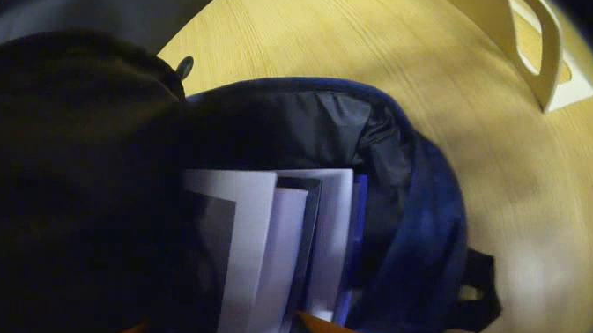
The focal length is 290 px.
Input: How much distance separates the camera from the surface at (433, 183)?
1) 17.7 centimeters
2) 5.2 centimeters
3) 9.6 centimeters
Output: 1)
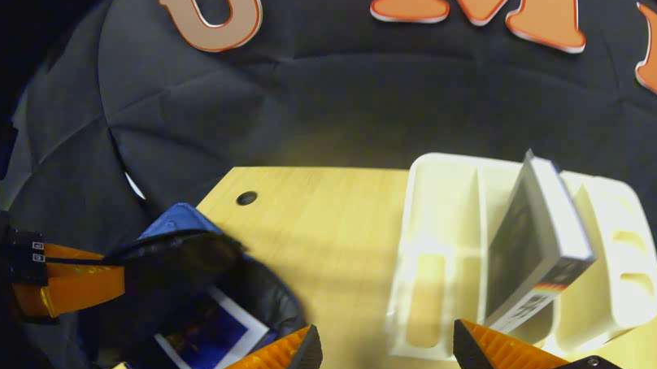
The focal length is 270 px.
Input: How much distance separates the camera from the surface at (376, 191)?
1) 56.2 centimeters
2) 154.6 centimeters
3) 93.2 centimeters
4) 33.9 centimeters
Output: 1)
